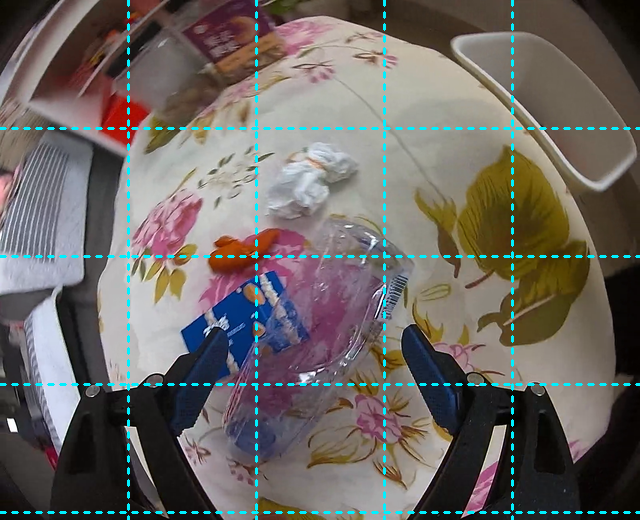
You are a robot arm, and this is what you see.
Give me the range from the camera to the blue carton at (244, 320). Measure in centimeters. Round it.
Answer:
17cm
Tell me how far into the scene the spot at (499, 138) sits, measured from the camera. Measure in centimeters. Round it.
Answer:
13cm
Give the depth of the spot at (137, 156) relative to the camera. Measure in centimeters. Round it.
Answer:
32cm
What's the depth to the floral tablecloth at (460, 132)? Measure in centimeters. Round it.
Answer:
15cm
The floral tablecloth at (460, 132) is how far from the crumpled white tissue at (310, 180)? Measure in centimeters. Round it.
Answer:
13cm
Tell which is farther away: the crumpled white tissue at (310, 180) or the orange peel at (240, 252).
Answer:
the orange peel
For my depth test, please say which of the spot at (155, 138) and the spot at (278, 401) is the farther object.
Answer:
the spot at (155, 138)
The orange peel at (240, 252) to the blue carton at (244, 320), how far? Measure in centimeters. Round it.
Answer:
5cm
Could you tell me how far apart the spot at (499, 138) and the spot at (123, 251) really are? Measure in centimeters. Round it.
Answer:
46cm
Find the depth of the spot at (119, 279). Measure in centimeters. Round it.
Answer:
28cm
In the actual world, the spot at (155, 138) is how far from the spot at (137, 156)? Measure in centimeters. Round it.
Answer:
6cm
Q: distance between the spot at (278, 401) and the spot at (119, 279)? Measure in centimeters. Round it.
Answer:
30cm
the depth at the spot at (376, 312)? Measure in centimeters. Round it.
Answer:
15cm
